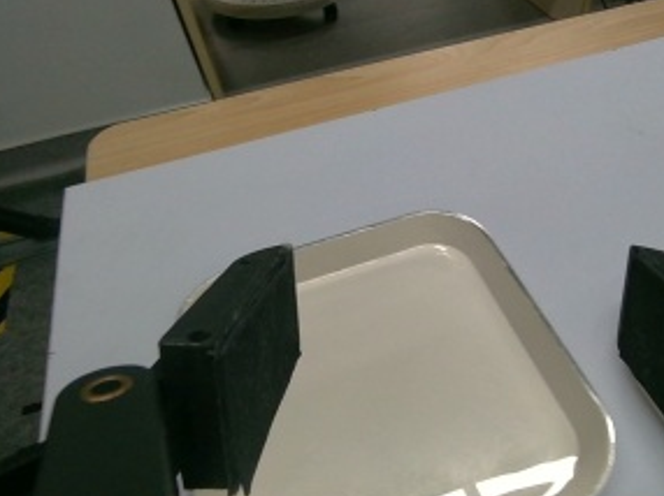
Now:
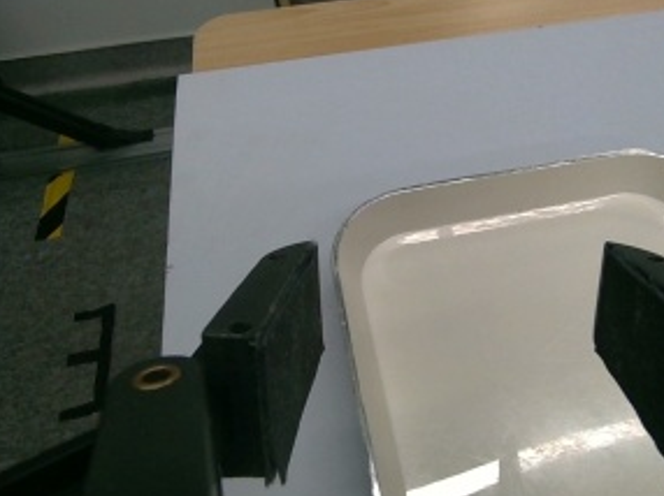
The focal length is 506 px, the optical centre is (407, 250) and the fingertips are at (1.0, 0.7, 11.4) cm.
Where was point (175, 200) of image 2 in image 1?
[59, 297]
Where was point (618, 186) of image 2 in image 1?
[420, 239]
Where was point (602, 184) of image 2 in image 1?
[405, 239]
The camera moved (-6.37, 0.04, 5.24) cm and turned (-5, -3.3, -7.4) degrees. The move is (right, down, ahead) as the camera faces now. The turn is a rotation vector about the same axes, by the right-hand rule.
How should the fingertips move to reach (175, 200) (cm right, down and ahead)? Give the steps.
Same point in image 1: (59, 297)
Lens distortion: small
Without the rotation = (59, 297) rotated by (5, 3.3, 7.4) degrees = (100, 210)
Disparity in x = 100 - 175 = -75 px
Pixels from centre = 100 - 407 = -307 px
Depth = (focal length × move right - pixels from centre × move ahead) / disparity = (506 × (-6.37) - (-307) × 5.24) / (-75) = (-3223.22 - (-1608.68)) / (-75) = -1614.54 / (-75) = 21.5 cm
Right of the camera = (x - centre x) × depth / focal length = (175 - 407) × 21.5 / 506 = -9.9 cm
Down from the camera = (y - centre y) × depth / focal length = (200 - 250) × 21.5 / 506 = -2.1 cm
From the fingertips = (right, down, depth) - fingertips = (-9.9, -2.1, 21.5) - (1.0, 0.7, 11.4) = (-10.9, -2.8, 10.1) cm
Between the fingers? no
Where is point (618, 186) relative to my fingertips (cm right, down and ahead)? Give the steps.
Same point in image 1: (420, 239)
Lens distortion: small
Without the rotation = (420, 239) rotated by (5, 3.3, 7.4) degrees = (454, 198)
Disparity in x = 454 - 618 = -164 px
Pixels from centre = 454 - 407 = 47 px
Depth = (focal length × move right - pixels from centre × move ahead) / disparity = (506 × (-6.37) - 47 × 5.24) / (-164) = (-3223.22 - 246.28) / (-164) = -3469.5 / (-164) = 21.2 cm
Right of the camera = (x - centre x) × depth / focal length = (618 - 407) × 21.2 / 506 = 8.8 cm
Down from the camera = (y - centre y) × depth / focal length = (186 - 250) × 21.2 / 506 = -2.7 cm
From the fingertips = (right, down, depth) - fingertips = (8.8, -2.7, 21.2) - (1.0, 0.7, 11.4) = (7.8, -3.4, 9.8) cm
Between the fingers? no
